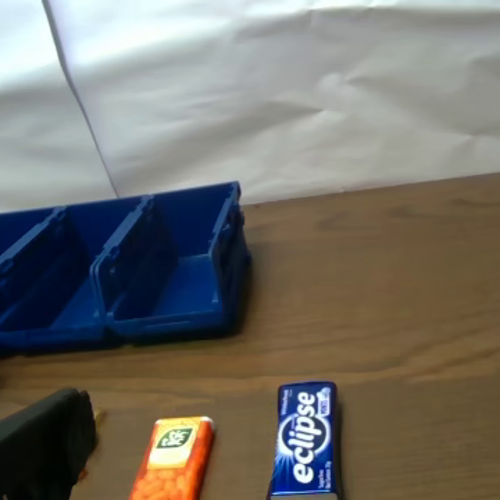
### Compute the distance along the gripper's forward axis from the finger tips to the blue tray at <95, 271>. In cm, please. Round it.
I'd say 23 centimeters.

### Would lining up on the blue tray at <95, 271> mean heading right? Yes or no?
no

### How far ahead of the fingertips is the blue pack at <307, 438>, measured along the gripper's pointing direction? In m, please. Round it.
Estimated 0.10 meters.

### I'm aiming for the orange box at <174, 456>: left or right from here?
The answer is left.

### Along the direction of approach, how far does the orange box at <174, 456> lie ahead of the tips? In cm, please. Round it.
Around 11 centimeters to go.

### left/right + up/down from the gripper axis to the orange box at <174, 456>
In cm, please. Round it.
It's 8 centimeters left and 16 centimeters down.

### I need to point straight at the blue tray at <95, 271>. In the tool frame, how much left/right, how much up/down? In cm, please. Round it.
It's 17 centimeters left and 11 centimeters down in the gripper's frame.

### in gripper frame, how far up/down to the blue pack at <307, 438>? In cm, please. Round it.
Go 14 centimeters down.

